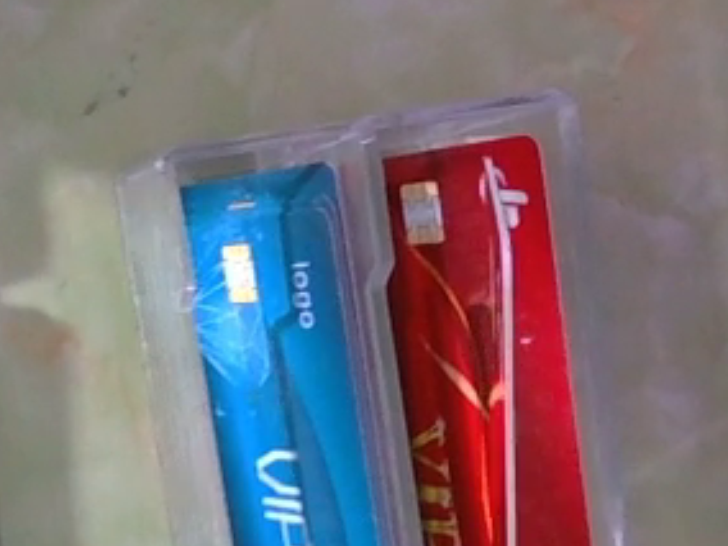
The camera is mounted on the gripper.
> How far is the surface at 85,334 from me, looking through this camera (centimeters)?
Its depth is about 21.9 cm.
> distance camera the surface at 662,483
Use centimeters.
22.3 cm or so.
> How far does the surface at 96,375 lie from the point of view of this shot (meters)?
Maybe 0.219 m.
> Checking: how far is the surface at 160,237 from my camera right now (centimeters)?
It's about 21.7 cm away.
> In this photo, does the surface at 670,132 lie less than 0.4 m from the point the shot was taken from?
yes
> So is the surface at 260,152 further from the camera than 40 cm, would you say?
no
